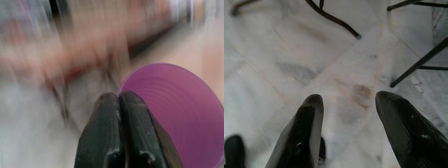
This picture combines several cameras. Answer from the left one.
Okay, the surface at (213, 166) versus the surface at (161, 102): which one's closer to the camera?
the surface at (213, 166)

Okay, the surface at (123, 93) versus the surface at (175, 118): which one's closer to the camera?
the surface at (123, 93)

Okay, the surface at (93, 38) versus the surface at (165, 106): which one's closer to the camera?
the surface at (165, 106)

